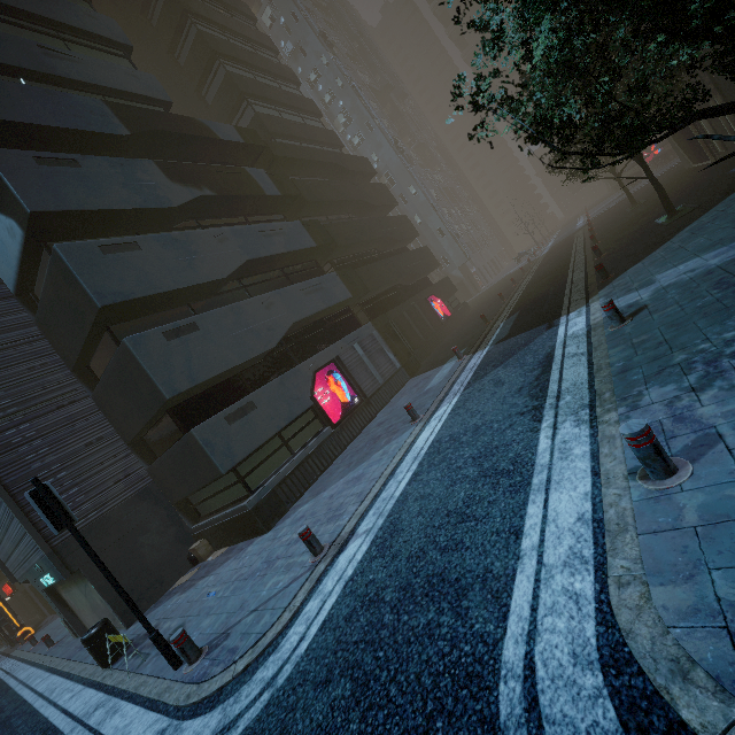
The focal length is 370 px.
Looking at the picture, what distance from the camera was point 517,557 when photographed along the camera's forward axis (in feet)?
12.4

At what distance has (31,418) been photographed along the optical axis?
1088 cm

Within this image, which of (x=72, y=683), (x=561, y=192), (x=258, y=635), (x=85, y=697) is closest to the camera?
(x=258, y=635)

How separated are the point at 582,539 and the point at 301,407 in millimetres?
10324

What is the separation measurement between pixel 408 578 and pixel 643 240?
14.4m

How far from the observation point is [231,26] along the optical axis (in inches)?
1013

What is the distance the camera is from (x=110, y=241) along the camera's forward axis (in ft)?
35.2

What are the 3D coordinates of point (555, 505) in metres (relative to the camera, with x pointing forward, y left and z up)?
(4.09, -2.09, -1.54)

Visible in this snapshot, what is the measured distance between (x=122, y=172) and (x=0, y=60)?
536cm

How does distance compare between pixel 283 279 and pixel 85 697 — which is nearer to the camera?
pixel 85 697

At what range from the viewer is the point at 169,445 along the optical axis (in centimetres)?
1191

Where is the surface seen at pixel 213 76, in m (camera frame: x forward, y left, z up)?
(23.81, 10.01, 18.86)

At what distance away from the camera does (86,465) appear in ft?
37.0

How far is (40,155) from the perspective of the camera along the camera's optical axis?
1045cm

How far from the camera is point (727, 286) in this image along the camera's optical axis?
19.7 feet

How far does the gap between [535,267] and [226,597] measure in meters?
30.4

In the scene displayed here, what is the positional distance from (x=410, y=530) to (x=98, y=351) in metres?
11.6

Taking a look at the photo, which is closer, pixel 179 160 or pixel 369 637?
pixel 369 637

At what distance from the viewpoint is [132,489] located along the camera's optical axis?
11805 mm

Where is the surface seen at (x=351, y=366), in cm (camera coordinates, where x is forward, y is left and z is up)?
(1564, 66, 2)

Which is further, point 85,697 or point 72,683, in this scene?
point 72,683

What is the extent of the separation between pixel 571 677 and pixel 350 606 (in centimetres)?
297

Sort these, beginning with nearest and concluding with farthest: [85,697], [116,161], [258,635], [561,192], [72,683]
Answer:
[258,635] → [85,697] → [72,683] → [116,161] → [561,192]
